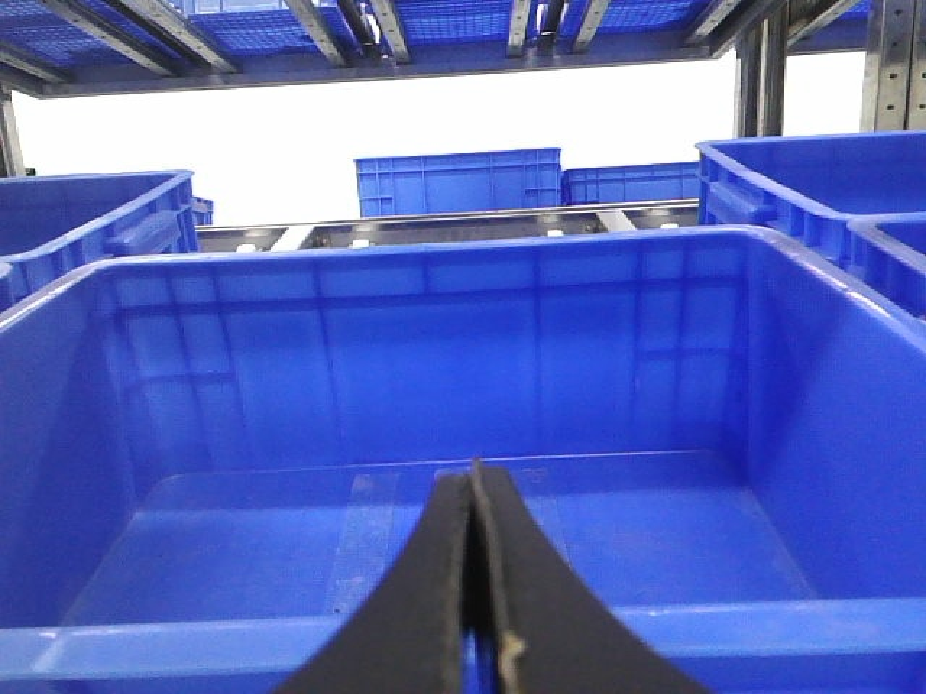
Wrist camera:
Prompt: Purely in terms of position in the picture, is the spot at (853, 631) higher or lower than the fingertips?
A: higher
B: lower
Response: B

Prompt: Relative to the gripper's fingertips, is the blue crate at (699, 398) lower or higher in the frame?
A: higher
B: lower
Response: A

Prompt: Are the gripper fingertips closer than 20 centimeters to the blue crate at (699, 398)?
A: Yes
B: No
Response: B

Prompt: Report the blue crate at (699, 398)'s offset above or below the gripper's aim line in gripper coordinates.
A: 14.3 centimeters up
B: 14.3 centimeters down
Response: B

